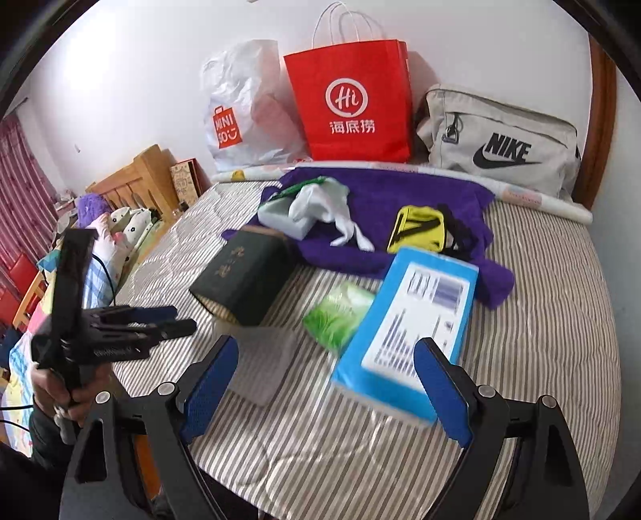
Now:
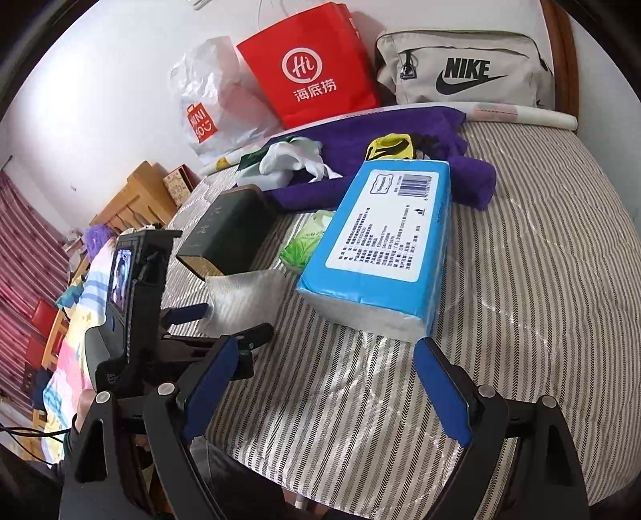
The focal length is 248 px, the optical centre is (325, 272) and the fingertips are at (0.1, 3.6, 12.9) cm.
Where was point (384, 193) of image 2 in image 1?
[420, 295]
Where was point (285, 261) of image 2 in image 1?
[308, 329]
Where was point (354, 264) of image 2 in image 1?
[387, 370]
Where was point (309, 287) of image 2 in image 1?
[344, 381]
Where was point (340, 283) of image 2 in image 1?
[373, 386]
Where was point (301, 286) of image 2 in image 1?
[336, 378]
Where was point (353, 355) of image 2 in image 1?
[362, 427]
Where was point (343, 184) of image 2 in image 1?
[375, 260]
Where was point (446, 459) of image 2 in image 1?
[423, 512]
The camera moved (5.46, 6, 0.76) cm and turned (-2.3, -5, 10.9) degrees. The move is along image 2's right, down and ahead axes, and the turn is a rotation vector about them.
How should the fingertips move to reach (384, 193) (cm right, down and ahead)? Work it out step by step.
In image 1: (420, 295)
Lens distortion: too large to triangulate
Depth by eye ≈ 19.2 cm
Right of the camera ≈ 4.8 cm
Down from the camera ≈ -6.5 cm
From the fingertips = (right, down, depth) - fingertips = (4.8, -6.5, 19.2) - (0.1, 3.6, 12.9) = (4.7, -10.1, 6.3) cm
Is that point where the fingertips would close? no
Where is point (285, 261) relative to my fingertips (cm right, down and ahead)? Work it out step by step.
In image 1: (308, 329)
Lens distortion: small
Corrected for the turn = (308, 329) rotated by (2.3, 5, -10.9) degrees = (340, 319)
Parallax in y = 319 - 261 = 58 px
Pixels from centre = 319 - 272 = 47 px
Depth = (focal length * move down - pixels from centre * move ahead) / parallax = (248 * 6 - 47 * 0.76) / 58 = (1488 - 35.72) / 58 = 1452.28 / 58 = 25.0 cm
Right of the camera = (x - centre x) * depth / focal length = (285 - 325) * 25.0 / 248 = -4.0 cm
Down from the camera = (y - centre y) * depth / focal length = (261 - 272) * 25.0 / 248 = -1.1 cm
From the fingertips = (right, down, depth) - fingertips = (-4.0, -1.1, 25.0) - (0.1, 3.6, 12.9) = (-4.1, -4.7, 12.1) cm
Is that point where the fingertips would close? no
